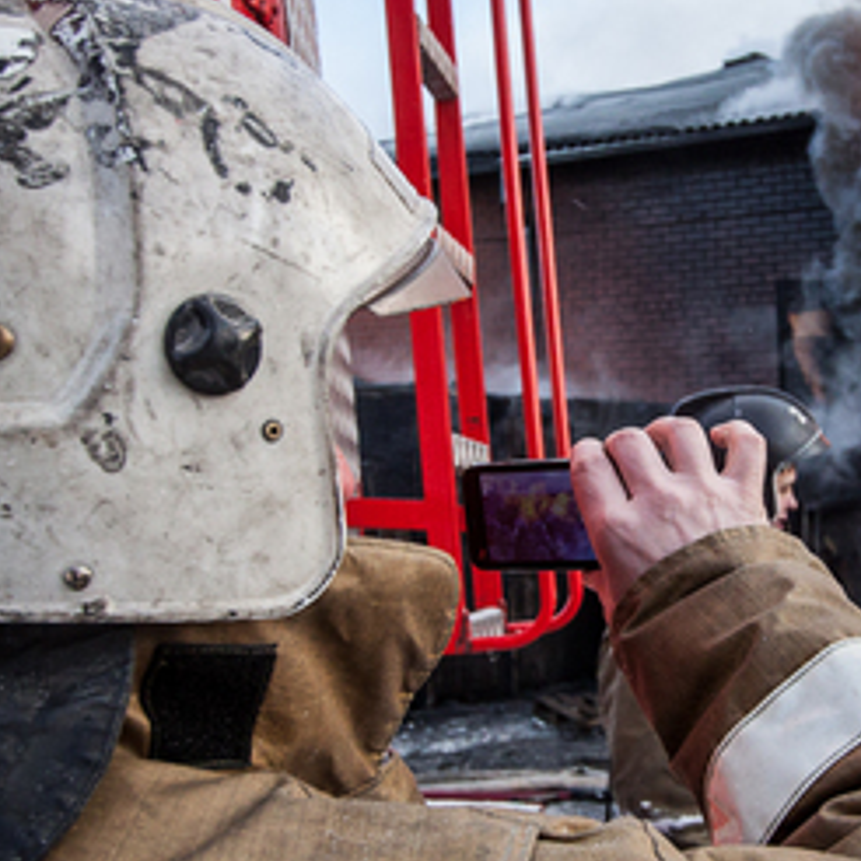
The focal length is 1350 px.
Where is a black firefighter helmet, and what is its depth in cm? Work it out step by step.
Location: (761, 418)
Endpoints: (691, 393), (820, 446)
Apparent size = √((820 - 691)² + (446 - 393)²) = 139 px
Real size ≈ 24.0 cm
Distance from the camera = focal length × real size / apparent size = 1350 × 24.0 / 139 = 233.1 cm
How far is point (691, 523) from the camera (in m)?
1.047
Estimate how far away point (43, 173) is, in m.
0.892
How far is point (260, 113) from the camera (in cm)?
95.7
